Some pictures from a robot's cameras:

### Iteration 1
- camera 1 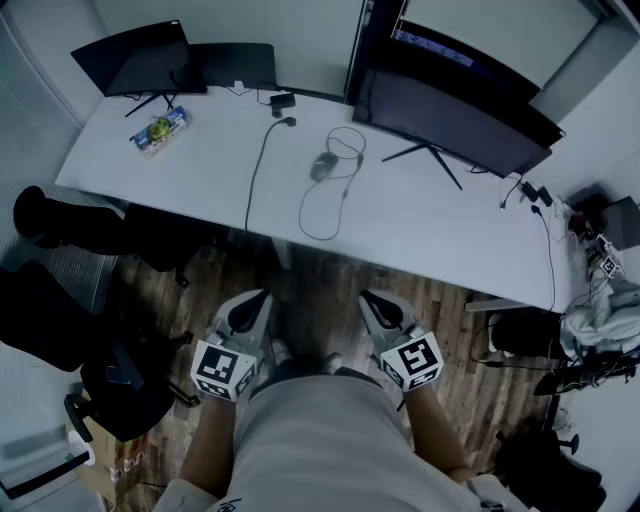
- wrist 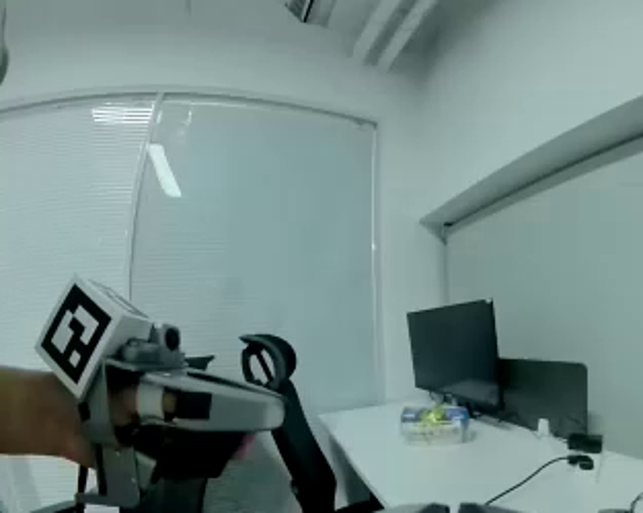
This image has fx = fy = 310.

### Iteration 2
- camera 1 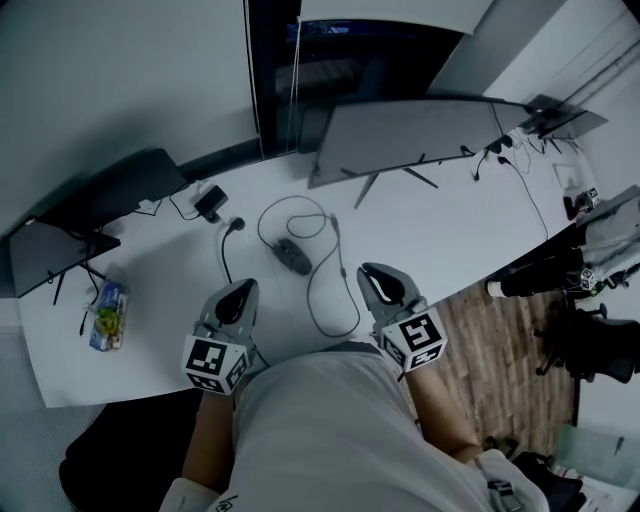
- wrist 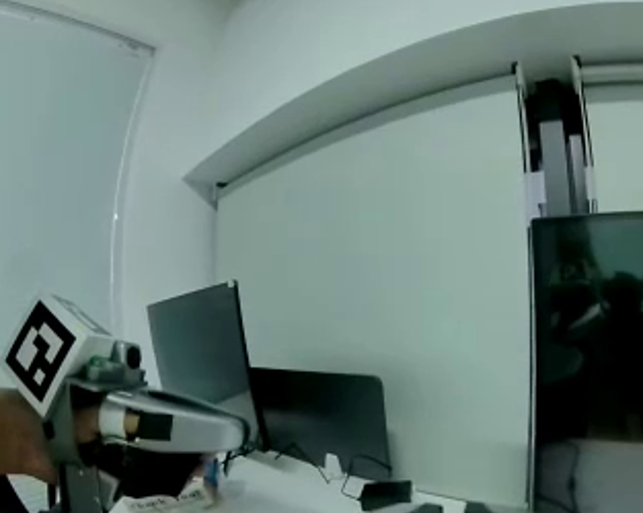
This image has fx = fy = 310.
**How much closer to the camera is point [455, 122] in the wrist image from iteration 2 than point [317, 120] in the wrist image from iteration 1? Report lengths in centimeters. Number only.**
110.1

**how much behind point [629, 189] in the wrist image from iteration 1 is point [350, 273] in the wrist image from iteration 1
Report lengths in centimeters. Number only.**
98.8

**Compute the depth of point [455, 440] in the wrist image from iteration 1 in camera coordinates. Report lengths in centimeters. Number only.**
75.6

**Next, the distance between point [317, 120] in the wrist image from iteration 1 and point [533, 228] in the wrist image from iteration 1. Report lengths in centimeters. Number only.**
132.7

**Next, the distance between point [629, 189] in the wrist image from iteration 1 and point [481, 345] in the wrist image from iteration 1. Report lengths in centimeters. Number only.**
72.7

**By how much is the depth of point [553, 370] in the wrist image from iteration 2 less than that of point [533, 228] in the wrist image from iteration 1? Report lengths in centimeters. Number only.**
86.9

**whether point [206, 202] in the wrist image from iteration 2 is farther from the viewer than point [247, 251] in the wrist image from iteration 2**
yes

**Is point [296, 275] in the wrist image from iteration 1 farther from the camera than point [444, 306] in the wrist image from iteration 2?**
yes

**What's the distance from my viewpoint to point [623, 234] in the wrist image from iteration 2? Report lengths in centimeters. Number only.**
19.0

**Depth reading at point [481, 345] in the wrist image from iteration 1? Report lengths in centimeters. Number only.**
86.4

